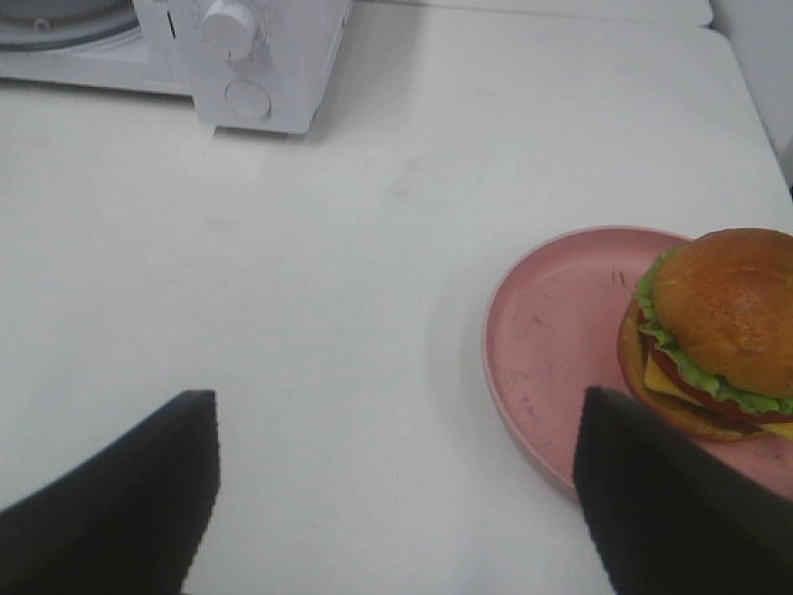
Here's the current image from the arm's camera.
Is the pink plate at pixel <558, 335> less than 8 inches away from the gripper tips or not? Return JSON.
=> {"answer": false}
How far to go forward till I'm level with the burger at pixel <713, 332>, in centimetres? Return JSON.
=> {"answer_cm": 16.8}
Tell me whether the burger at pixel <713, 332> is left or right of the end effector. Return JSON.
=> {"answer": "right"}
